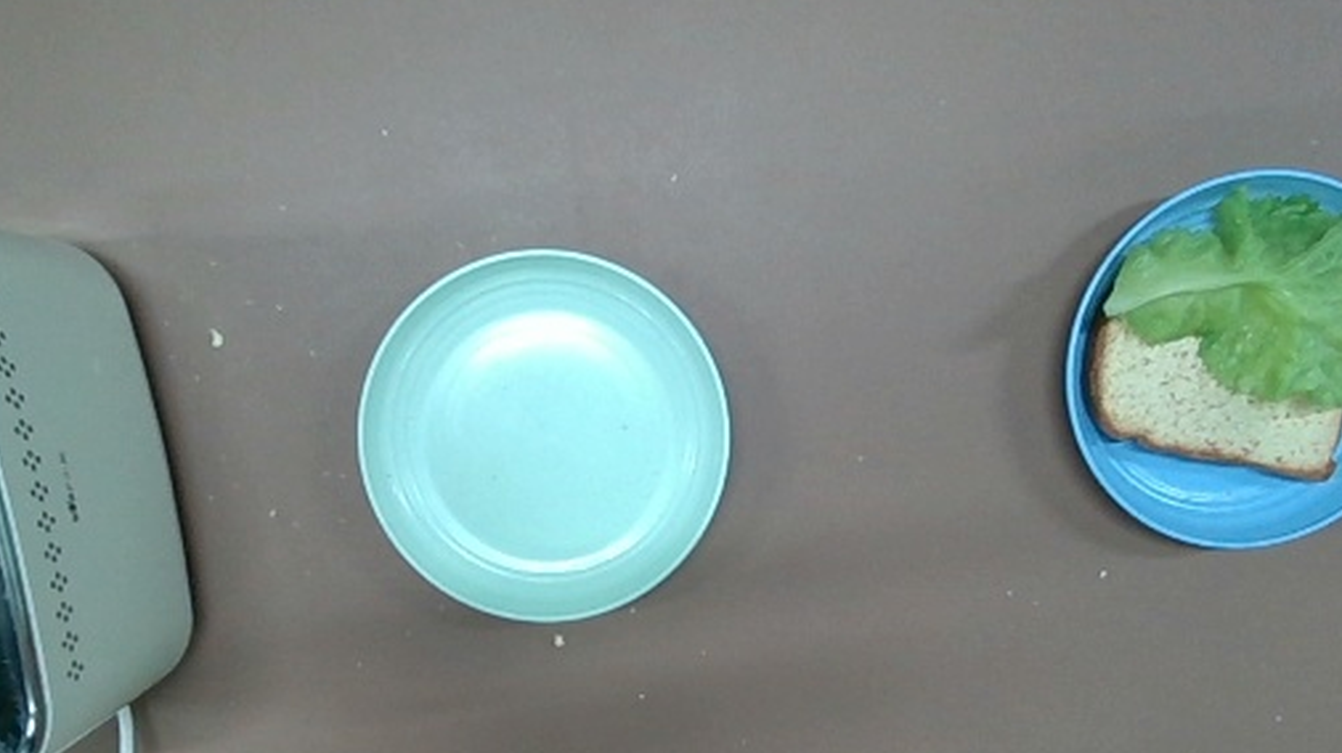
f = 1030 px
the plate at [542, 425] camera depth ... 56.2 centimeters
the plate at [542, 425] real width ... 19.7 centimeters
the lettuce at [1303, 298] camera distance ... 51.9 centimeters
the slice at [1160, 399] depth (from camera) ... 54.6 centimeters
